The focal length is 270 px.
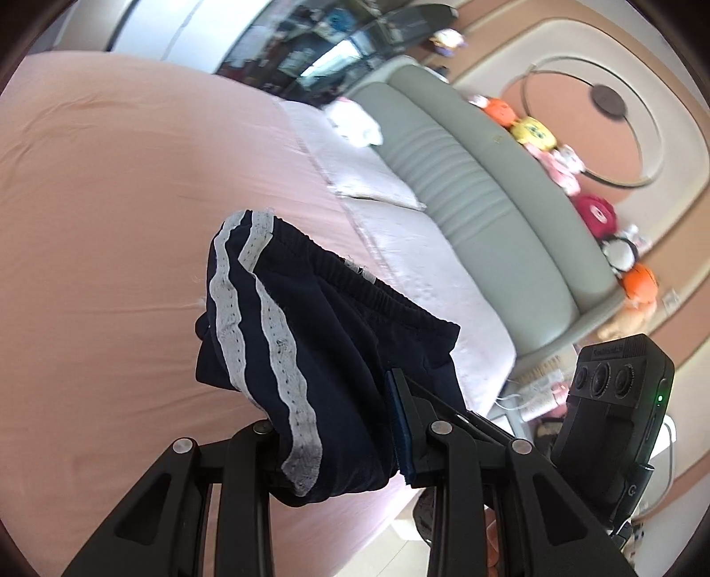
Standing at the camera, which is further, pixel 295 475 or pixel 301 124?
pixel 301 124

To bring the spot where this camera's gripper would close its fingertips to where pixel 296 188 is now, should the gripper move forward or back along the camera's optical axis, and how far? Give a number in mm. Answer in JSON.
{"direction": "forward", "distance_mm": 394}

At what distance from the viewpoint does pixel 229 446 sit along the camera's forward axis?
0.070 m

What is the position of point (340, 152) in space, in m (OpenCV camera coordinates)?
(-0.038, -0.479, 0.779)

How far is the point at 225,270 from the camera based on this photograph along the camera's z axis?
10.0 cm

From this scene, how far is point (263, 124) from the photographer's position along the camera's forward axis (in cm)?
62.4

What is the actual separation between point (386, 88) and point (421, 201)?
0.692m

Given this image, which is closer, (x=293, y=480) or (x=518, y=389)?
(x=293, y=480)

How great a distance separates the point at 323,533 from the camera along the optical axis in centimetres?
20.3

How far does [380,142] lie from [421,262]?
0.667 metres

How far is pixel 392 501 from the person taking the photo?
0.284 meters

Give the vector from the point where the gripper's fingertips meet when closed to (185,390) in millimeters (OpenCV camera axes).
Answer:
(-140, 39, 60)

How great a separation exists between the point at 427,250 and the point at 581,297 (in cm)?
58.0

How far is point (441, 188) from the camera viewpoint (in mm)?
885

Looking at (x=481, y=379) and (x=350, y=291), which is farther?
(x=481, y=379)

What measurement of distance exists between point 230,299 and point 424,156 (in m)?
1.046

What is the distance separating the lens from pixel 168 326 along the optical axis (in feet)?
0.679

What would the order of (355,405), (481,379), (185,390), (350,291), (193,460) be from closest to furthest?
(193,460)
(355,405)
(350,291)
(185,390)
(481,379)

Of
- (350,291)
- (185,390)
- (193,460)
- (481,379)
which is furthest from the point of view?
(481,379)

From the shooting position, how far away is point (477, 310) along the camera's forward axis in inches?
27.33

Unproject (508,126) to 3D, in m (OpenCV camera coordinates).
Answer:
(0.630, -0.711, 0.795)

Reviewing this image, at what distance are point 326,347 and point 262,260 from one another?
0.045 metres

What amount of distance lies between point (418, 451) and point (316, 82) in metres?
2.446

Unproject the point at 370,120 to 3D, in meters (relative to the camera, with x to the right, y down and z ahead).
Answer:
(0.074, -0.740, 0.929)

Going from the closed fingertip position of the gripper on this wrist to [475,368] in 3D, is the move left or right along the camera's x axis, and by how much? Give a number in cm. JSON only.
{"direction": "right", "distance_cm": 26.7}

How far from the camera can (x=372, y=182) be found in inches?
29.52

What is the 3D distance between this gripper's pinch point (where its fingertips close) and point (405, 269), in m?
0.501
